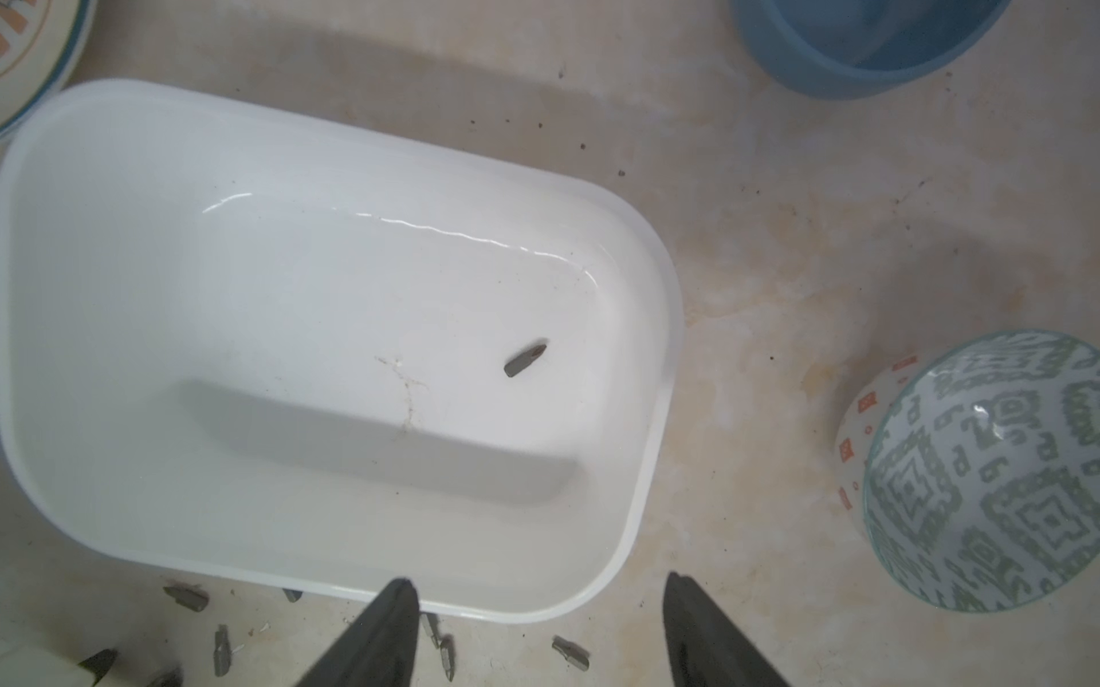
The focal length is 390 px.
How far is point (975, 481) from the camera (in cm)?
20.4
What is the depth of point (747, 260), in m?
0.205
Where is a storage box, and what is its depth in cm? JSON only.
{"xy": [119, 297], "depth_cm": 15.8}
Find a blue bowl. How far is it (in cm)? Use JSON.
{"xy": [864, 48], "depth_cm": 18.9}
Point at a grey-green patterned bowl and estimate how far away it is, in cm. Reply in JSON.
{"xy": [982, 476], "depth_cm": 20.3}
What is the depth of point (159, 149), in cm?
14.4
